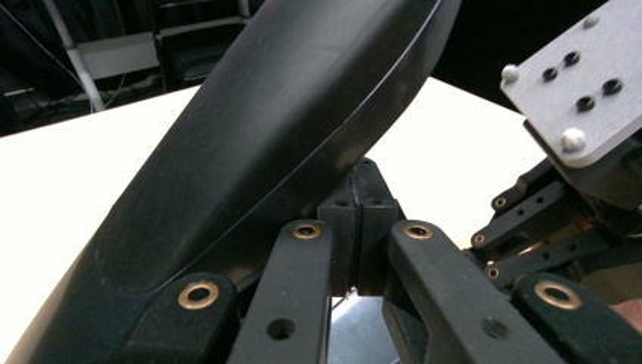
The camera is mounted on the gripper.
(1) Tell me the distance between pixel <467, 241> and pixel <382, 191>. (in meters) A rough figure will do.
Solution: 0.19 meters
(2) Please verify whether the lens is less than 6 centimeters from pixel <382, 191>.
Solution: No
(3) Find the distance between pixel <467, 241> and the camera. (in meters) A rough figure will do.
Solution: 0.25 meters
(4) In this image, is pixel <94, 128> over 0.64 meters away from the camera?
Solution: No
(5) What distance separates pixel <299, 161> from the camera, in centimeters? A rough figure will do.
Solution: 8 centimeters
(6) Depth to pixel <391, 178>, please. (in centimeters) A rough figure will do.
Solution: 30 centimeters
